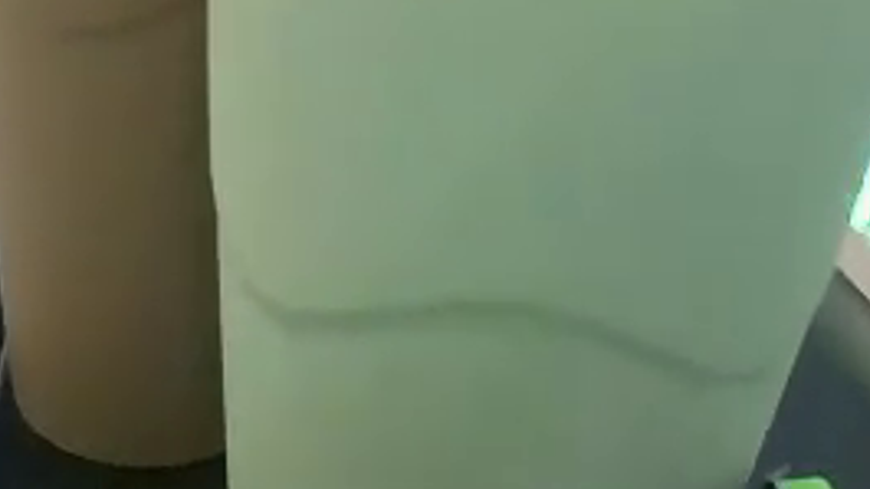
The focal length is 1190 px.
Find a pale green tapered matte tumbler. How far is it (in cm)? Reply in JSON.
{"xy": [553, 50], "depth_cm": 9.8}
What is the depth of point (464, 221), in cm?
10.7
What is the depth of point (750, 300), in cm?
11.4
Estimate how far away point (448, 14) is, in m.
0.099
